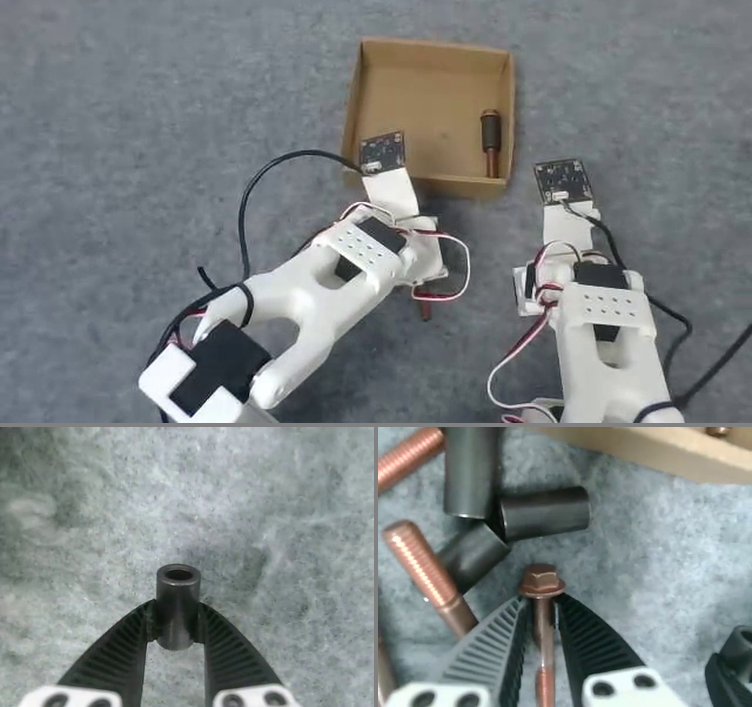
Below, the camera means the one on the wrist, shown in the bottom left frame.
<question>Quick check: width of the dark cylindrical metal sleeve near [178, 588]?</question>
<answer>Roughly 1.9 cm.</answer>
<question>how long the dark cylindrical metal sleeve near [178, 588] is?</question>
<answer>Roughly 3.9 cm.</answer>
<question>What is the distance between the camera and the dark cylindrical metal sleeve near [178, 588]?</question>
<answer>Roughly 11.2 cm.</answer>
